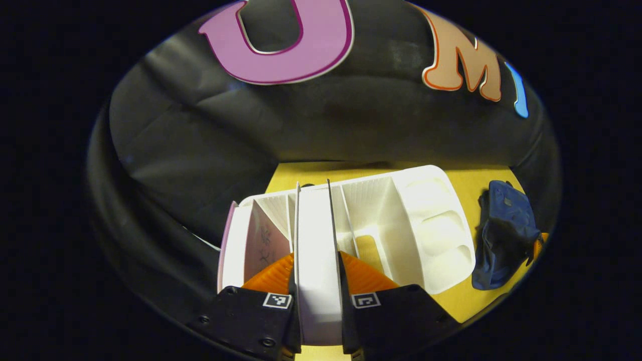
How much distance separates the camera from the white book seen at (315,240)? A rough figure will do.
0.13 metres

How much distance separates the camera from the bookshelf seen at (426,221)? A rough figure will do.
0.18 metres

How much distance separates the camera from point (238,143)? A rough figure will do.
0.42 metres

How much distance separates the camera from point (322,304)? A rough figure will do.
0.08 metres

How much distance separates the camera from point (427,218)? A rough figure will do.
0.18 metres

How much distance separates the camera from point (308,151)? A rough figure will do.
0.43 metres

